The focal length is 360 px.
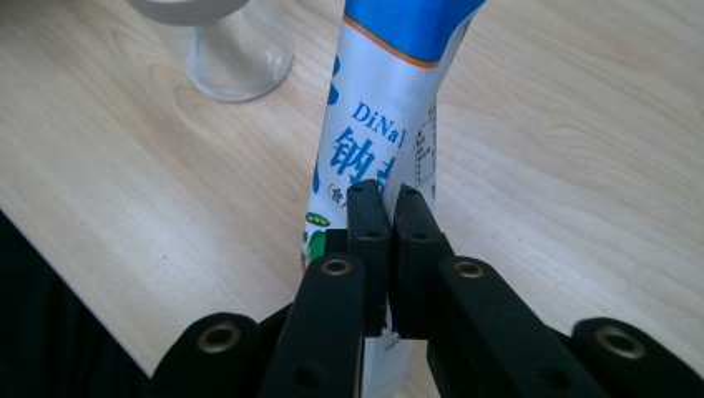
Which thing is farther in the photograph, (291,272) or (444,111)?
(444,111)

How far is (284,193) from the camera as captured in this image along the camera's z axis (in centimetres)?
23.6

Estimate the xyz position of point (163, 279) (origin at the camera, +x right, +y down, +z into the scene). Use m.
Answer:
(-0.117, 0.050, 0.223)

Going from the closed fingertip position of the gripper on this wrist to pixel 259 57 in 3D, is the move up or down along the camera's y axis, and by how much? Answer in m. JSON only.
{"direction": "up", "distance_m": 0.094}

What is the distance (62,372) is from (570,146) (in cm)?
38.9

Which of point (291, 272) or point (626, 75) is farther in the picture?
point (626, 75)

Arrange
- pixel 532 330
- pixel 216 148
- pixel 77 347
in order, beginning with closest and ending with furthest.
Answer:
pixel 532 330 → pixel 216 148 → pixel 77 347

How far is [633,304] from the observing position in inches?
8.31

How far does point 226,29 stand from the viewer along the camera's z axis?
0.623ft

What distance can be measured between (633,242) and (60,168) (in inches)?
14.84

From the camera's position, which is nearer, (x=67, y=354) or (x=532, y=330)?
(x=532, y=330)

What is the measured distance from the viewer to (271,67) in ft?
0.775

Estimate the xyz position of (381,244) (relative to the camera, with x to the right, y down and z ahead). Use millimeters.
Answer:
(6, 10, 78)

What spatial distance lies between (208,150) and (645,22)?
0.326 meters

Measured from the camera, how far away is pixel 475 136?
0.795 ft

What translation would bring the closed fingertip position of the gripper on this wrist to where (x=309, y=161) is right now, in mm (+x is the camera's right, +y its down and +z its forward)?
(-37, -31, 129)

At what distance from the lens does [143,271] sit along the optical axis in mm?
225

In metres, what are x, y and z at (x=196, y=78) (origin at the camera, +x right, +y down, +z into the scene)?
(-0.101, -0.078, 0.234)

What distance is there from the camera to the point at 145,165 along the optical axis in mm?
244

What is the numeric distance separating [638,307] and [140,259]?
0.304 meters

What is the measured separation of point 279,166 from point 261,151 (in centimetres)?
1.7

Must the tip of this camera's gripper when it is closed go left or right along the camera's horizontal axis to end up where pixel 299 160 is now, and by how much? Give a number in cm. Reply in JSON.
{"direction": "left", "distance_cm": 4.3}

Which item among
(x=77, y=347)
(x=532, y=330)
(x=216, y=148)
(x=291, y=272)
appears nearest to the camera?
(x=532, y=330)

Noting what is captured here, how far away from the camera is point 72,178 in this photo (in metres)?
0.243

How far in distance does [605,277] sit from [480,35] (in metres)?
0.183

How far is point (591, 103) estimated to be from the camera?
0.808ft

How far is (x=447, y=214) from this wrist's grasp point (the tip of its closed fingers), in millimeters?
127
